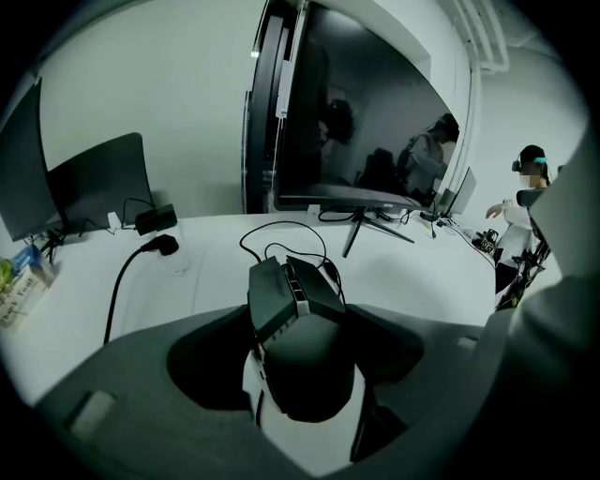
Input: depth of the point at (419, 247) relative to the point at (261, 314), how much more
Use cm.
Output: Roughly 32.4 centimetres
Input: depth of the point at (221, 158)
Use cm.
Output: Roughly 45.4 centimetres
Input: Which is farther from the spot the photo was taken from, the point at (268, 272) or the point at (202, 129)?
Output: The point at (202, 129)
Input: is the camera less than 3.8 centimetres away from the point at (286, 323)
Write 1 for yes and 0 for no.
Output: 0
